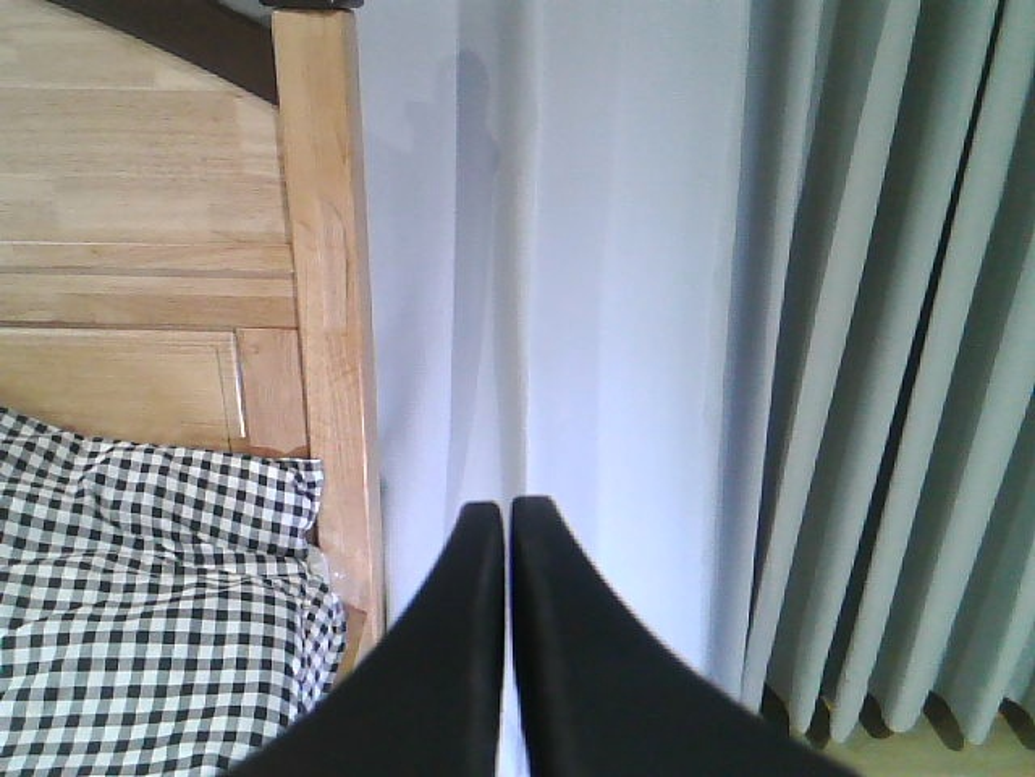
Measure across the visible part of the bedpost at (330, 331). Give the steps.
Real size ≈ 7.1 cm
Opposite edges: (299, 334), (370, 328)
Apparent size = sqrt((370 - 299)^2 + (334 - 328)^2) = 71 px
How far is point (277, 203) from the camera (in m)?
0.76
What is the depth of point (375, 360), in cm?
92.7
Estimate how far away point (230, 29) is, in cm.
71.1
